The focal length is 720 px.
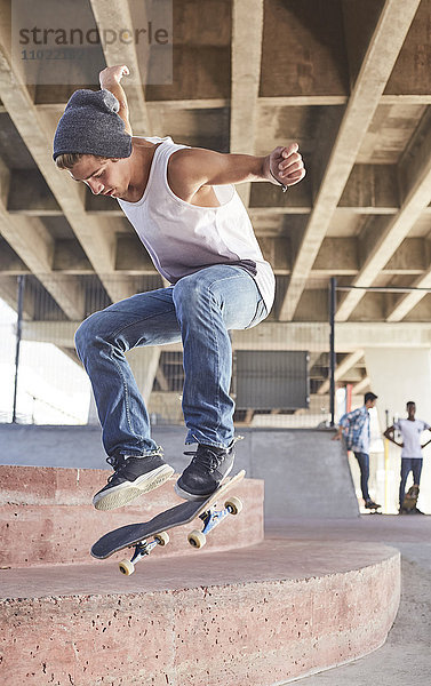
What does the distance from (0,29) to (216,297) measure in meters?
7.28

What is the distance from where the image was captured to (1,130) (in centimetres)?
1284

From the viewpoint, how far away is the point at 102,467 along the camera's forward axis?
1080 centimetres

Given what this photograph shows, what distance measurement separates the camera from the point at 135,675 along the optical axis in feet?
7.57

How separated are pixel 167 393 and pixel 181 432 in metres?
12.5

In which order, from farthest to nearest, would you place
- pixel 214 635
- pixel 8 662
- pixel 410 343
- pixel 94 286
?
pixel 410 343, pixel 94 286, pixel 214 635, pixel 8 662

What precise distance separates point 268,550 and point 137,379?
16.7 metres

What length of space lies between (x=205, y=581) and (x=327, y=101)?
26.9 ft

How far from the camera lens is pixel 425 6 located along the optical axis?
29.0 ft

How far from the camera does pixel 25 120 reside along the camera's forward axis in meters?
10.4

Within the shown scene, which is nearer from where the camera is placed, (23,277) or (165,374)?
(23,277)

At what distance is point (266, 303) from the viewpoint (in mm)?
3123

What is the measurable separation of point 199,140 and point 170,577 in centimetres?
1089

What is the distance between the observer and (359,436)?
1184 centimetres

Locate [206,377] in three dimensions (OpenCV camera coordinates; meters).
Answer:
(-0.04, 0.13, 2.77)

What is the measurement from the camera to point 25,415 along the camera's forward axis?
41.5 feet

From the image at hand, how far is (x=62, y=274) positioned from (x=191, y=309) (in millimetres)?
17021

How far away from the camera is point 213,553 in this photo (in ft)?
13.9

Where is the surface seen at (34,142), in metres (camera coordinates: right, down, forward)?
(-2.81, -3.12, 11.19)

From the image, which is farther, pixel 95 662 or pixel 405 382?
pixel 405 382

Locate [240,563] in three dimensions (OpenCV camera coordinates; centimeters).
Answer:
(13, 110, 358)

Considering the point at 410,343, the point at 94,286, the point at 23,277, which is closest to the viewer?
the point at 23,277

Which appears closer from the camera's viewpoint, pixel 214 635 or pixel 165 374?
pixel 214 635
